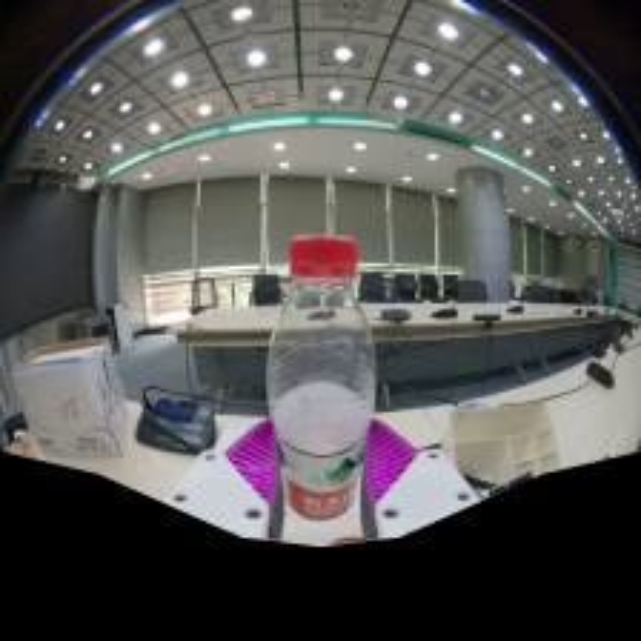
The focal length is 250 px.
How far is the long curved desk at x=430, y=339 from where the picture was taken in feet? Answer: 5.1 feet
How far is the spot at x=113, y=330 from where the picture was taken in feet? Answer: 9.5 feet
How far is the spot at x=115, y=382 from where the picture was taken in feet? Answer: 1.5 feet
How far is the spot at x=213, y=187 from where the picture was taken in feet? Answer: 13.7 feet
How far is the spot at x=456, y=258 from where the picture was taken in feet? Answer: 18.2 feet
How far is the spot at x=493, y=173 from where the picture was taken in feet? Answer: 9.7 feet
